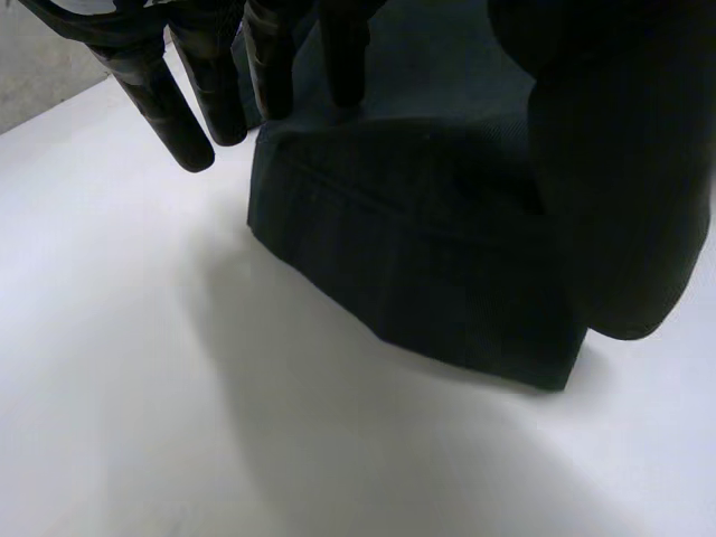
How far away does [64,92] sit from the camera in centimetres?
53.0

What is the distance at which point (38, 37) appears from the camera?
1.613ft
